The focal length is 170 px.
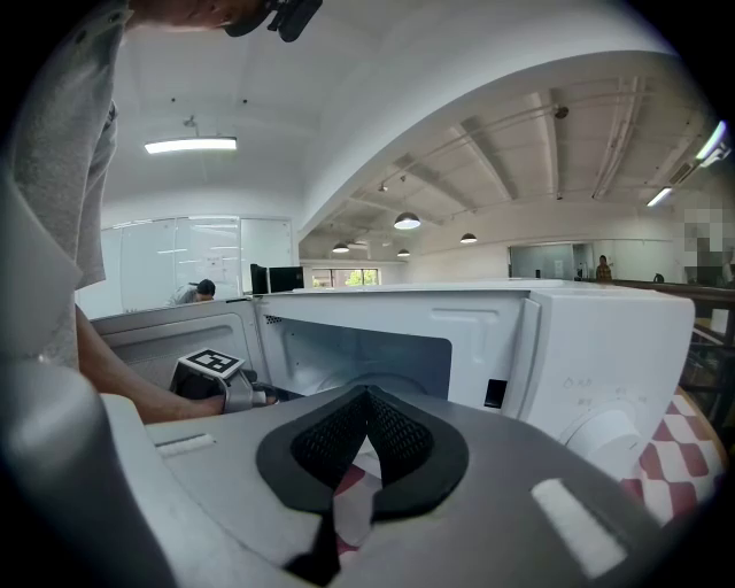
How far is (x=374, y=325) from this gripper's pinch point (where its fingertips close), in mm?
42

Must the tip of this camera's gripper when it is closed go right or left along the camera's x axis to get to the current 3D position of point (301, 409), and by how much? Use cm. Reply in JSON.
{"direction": "left", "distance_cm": 2.4}

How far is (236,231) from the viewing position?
8.126 feet

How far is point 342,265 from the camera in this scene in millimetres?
5223

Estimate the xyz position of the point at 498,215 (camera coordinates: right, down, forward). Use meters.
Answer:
(3.798, -2.356, 4.047)

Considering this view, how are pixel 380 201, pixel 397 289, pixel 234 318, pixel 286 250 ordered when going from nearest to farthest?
pixel 397 289, pixel 234 318, pixel 286 250, pixel 380 201

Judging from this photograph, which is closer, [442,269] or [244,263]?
[244,263]

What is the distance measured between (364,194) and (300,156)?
1663 millimetres

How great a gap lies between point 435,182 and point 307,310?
4.677 m

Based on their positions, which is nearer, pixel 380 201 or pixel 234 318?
pixel 234 318

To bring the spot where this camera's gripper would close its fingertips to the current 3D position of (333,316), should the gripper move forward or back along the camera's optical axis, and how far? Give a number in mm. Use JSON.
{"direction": "forward", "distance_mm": 52}

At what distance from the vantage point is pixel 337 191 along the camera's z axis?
188.5 cm

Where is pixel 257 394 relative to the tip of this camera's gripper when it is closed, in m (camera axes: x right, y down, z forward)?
(-0.126, 0.066, 0.068)

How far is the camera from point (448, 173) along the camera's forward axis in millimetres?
3319

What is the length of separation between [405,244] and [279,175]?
440.9 cm

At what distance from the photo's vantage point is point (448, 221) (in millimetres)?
4987

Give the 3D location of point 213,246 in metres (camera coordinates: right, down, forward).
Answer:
(-2.584, -0.845, 2.282)

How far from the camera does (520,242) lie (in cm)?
374.7

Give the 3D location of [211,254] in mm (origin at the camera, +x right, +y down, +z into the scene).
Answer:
(-2594, -708, 2284)

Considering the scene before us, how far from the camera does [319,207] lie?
232.0 centimetres

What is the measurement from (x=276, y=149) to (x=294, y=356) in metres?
3.684

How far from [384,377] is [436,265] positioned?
5597 mm

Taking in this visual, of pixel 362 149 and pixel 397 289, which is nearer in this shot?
pixel 397 289

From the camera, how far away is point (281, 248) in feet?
9.818

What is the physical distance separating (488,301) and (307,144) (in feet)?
12.115

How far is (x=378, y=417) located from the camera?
0.279ft

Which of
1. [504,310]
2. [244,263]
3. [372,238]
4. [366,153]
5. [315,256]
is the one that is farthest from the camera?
[372,238]
